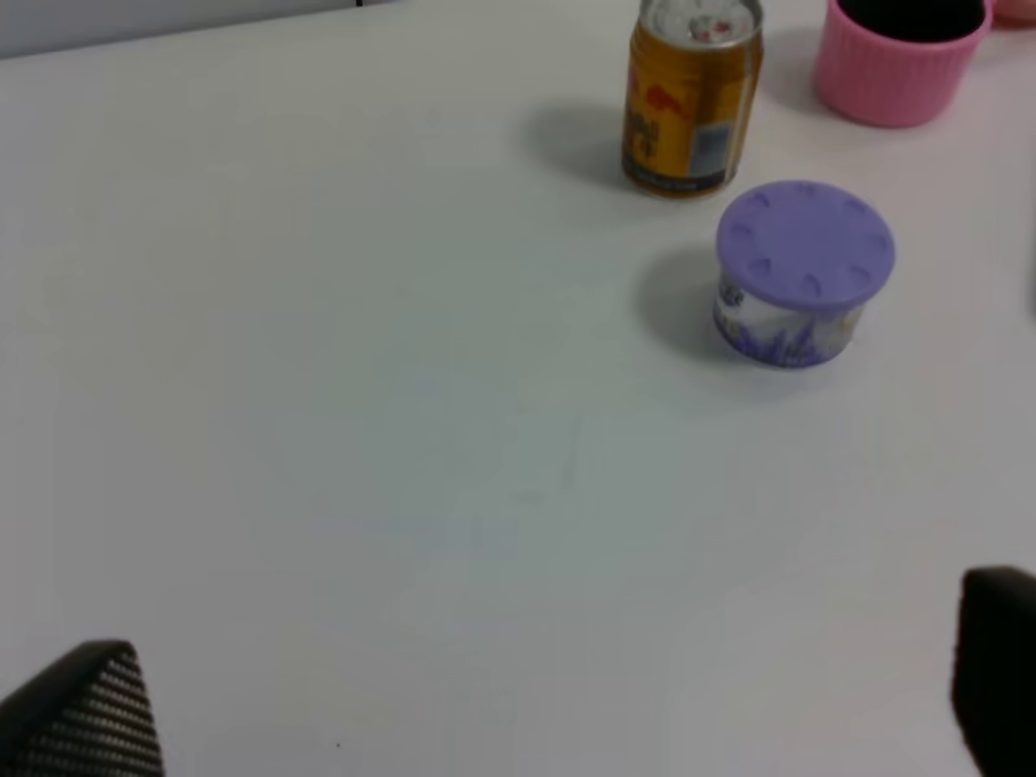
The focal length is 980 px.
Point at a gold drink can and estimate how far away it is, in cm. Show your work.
Pixel: (693, 96)
Edges: (627, 91), (753, 101)
Apparent span = √((753 − 627)² + (101 − 91)²) = 126 px
Real span ≈ 6.4 cm
Depth = focal length × real span ÷ apparent span = 980 × 6.4 ÷ 126 = 49.8 cm
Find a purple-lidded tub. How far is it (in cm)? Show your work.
Pixel: (805, 271)
Edges: (803, 367), (807, 182)
Apparent span = √((807 − 803)² + (367 − 182)²) = 185 px
Real span ≈ 8.6 cm
Depth = focal length × real span ÷ apparent span = 980 × 8.6 ÷ 185 = 45.6 cm
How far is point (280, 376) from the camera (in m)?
0.464
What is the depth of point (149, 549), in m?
0.406
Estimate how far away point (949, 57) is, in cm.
53.6
